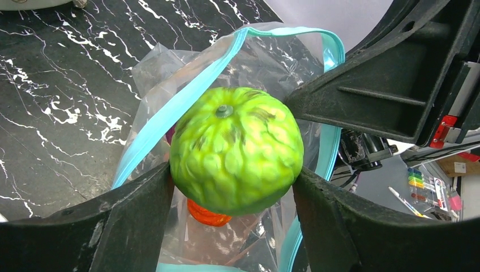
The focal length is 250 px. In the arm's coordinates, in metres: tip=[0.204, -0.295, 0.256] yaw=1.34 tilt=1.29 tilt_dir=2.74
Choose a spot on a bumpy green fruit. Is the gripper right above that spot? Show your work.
Bumpy green fruit: pixel (236, 150)
Going straight down, the gripper lands at: (232, 169)
Gap right in the picture ≈ -0.020 m
Gap up in the picture ≈ -0.003 m
Picture right, in the arm's axes = (cos(yaw), sin(yaw)) = (cos(1.34), sin(1.34)) = (0.229, 0.973)
Picture up, in the arm's axes = (-sin(yaw), cos(yaw)) = (-0.973, 0.229)
Move = gap right × picture right + gap up × picture up = -0.020 × (0.229, 0.973) + (-0.003) × (-0.973, 0.229) = (-0.002, -0.020) m
Target = tip + move = (0.204, -0.295) + (-0.002, -0.020) = (0.202, -0.315) m
Distance to move = √((-0.002)² + (-0.020)²) = 0.02010 m
Lined up (within 0.02 m)? 0.02010 ≥ 0.02, so no
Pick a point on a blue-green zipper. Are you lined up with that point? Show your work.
Blue-green zipper: pixel (181, 99)
Going straight down, the gripper lands at: (232, 169)
Gap right in the picture ≈ -0.042 m
Gap up in the picture ≈ 0.024 m
Picture right, in the arm's axes = (cos(yaw), sin(yaw)) = (cos(1.34), sin(1.34)) = (0.229, 0.973)
Picture up, in the arm's axes = (-sin(yaw), cos(yaw)) = (-0.973, 0.229)
Move = gap right × picture right + gap up × picture up = -0.042 × (0.229, 0.973) + 0.024 × (-0.973, 0.229) = (-0.033, -0.035) m
Target = tip + move = (0.204, -0.295) + (-0.033, -0.035) = (0.171, -0.330) m
Distance to move = √((-0.033)² + (-0.035)²) = 0.048 m
Lined up (within 0.02 m)? 0.048 ≥ 0.02, so no
